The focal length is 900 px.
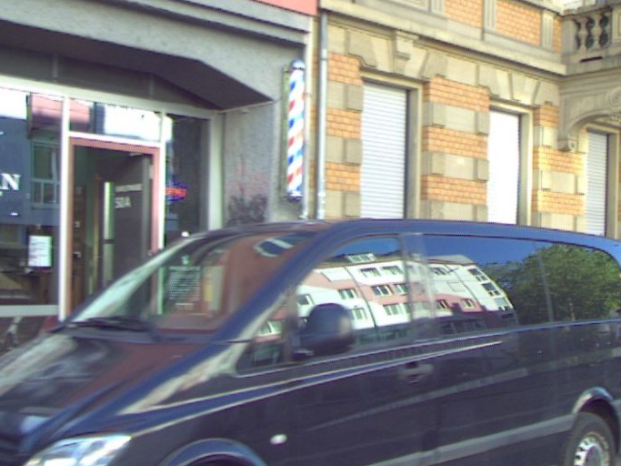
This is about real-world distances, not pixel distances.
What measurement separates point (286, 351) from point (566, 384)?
2274 mm

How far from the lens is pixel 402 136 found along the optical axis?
38.7ft

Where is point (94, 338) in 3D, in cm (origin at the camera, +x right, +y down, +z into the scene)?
(-105, 49, 434)

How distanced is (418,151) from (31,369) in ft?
26.6

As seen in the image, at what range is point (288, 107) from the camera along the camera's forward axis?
9985mm

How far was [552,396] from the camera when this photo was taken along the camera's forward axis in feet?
18.6

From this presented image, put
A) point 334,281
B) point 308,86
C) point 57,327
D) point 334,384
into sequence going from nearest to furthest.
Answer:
point 334,384, point 57,327, point 334,281, point 308,86

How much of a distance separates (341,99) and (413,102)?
154cm

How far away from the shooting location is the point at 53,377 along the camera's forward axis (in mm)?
4014

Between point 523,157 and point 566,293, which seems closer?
point 566,293

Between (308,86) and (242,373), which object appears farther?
(308,86)

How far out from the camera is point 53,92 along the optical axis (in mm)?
9362

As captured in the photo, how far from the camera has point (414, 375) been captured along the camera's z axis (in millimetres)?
4764

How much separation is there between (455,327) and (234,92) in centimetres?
568

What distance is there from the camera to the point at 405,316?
492 centimetres

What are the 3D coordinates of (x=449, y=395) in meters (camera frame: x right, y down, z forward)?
(0.75, 0.85, 4.89)

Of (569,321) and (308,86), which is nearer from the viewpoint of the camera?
(569,321)

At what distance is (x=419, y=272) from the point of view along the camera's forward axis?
196 inches

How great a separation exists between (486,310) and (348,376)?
3.99 ft

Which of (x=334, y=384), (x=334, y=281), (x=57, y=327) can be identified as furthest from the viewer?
(x=334, y=281)

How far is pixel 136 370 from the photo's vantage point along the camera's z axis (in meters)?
3.83

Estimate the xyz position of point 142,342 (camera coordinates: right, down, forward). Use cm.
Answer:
(-77, 48, 410)

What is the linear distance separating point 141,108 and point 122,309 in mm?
5342
